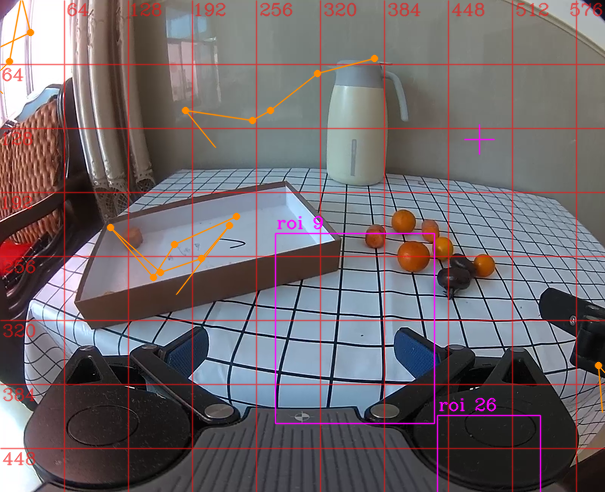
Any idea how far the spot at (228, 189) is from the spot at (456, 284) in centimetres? ~48 cm
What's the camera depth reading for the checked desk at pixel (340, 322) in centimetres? ~28 cm
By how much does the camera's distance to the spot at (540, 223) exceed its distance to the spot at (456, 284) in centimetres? ~16 cm
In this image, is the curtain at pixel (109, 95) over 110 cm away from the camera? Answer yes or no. No
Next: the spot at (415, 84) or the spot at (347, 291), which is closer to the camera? The spot at (347, 291)
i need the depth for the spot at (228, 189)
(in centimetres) ~58 cm
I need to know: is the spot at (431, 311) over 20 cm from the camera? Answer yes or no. Yes
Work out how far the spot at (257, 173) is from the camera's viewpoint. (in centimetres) ~65 cm
